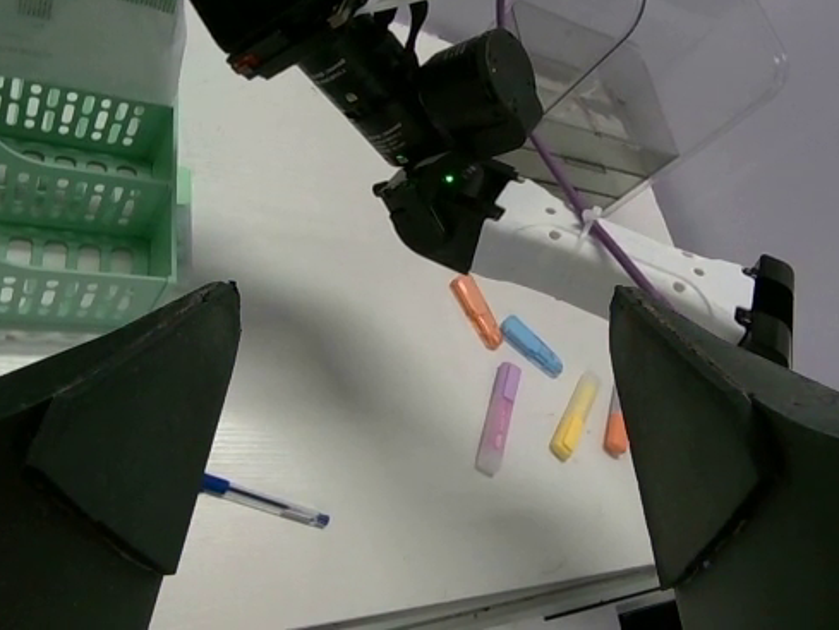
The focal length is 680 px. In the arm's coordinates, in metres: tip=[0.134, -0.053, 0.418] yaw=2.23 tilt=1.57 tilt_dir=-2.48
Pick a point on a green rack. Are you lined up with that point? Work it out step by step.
Green rack: pixel (43, 182)
Spot straight below the gripper: (63, 594)
Offset right in the image ~ -0.107 m
Offset up in the image ~ 0.239 m
Image right, in the arm's axes = (cos(yaw), sin(yaw)) = (cos(2.23), sin(2.23)) = (-0.612, 0.790)
Image up, in the arm's axes = (-sin(yaw), cos(yaw)) = (-0.790, -0.612)
Move = offset right * image right + offset up * image up = -0.107 * (-0.612, 0.790) + 0.239 * (-0.790, -0.612) = (-0.123, -0.231) m
Goal = tip + move = (0.134, -0.053) + (-0.123, -0.231) = (0.011, -0.284) m
Length of the move = sqrt((-0.123)**2 + (-0.231)**2) = 0.262 m
Lined up (within 0.02 m)? 0.262 >= 0.02, so no
